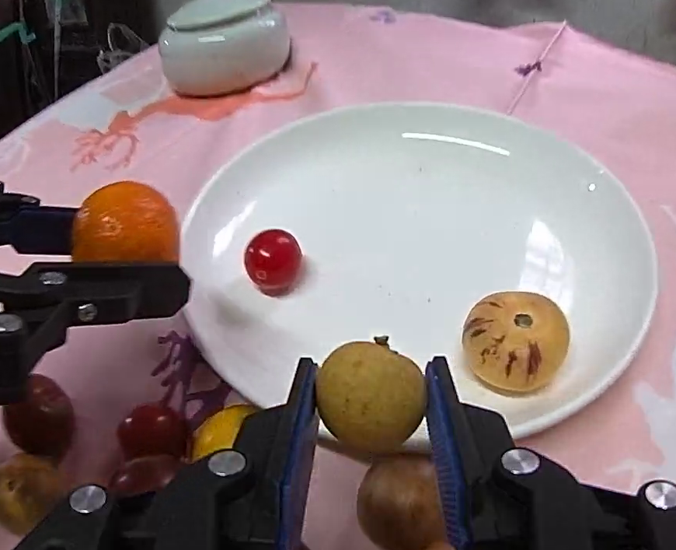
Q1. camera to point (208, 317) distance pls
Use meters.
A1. 0.219 meters

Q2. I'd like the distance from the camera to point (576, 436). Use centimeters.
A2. 18.3 centimeters

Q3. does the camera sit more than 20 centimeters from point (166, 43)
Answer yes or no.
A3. yes

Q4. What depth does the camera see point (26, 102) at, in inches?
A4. 59.0 inches

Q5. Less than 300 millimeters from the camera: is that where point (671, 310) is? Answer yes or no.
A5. yes

